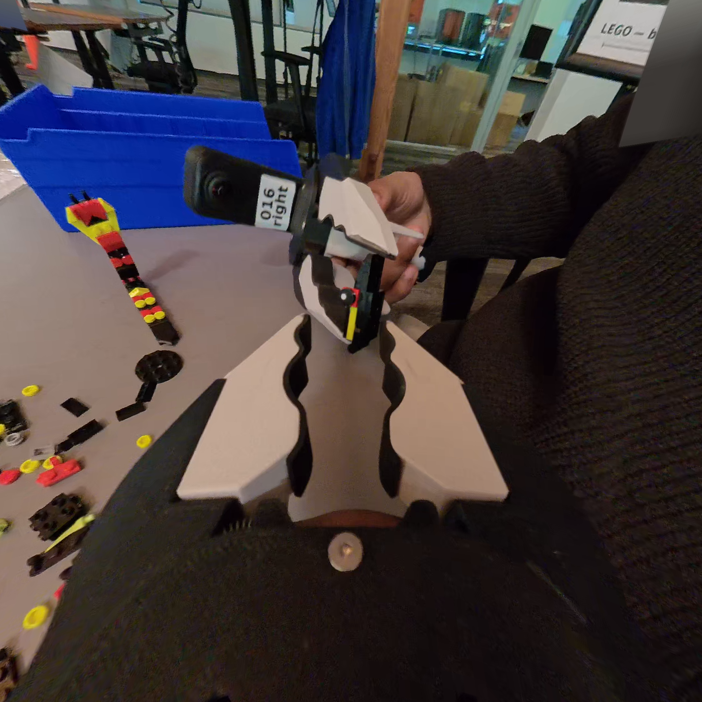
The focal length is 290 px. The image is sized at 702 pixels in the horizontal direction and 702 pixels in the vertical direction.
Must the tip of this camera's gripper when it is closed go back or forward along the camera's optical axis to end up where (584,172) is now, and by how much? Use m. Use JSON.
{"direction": "forward", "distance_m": 0.134}

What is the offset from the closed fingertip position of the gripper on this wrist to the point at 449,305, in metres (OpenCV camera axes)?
(0.157, -0.059, 0.317)

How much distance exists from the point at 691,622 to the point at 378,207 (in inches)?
7.96

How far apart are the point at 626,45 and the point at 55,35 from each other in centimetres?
708.2

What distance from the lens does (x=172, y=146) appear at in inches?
12.28

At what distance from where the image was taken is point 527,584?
47 millimetres

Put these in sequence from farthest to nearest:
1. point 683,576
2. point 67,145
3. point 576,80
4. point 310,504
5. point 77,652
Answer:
point 576,80, point 67,145, point 310,504, point 683,576, point 77,652

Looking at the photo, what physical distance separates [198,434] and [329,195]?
0.16m

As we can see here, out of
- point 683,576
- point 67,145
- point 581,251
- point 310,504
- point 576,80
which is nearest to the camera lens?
point 683,576

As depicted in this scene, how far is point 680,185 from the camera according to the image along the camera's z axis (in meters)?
0.16

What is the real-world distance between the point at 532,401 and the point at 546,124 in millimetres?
2990

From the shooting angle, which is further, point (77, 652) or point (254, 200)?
point (254, 200)

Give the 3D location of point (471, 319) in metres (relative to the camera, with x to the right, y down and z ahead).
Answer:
(0.110, -0.028, 0.268)

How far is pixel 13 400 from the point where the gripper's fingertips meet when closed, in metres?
0.24

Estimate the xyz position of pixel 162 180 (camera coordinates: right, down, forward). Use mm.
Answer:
(-212, -193, 333)

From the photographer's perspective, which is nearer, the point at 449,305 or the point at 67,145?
the point at 67,145

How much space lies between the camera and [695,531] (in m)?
0.11

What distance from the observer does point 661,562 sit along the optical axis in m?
0.11

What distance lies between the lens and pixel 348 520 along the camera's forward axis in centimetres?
17.6

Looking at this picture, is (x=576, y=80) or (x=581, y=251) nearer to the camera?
(x=581, y=251)

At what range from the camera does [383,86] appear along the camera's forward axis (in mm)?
2171

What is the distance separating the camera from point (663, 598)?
0.11 m

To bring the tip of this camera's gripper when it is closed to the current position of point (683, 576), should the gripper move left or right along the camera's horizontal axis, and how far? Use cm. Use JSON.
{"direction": "right", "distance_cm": 12.0}

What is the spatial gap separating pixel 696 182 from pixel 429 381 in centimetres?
19.5

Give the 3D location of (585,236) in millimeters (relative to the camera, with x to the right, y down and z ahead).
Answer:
(168, -82, 211)

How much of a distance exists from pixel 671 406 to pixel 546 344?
0.07 metres

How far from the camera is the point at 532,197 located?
11.80 inches
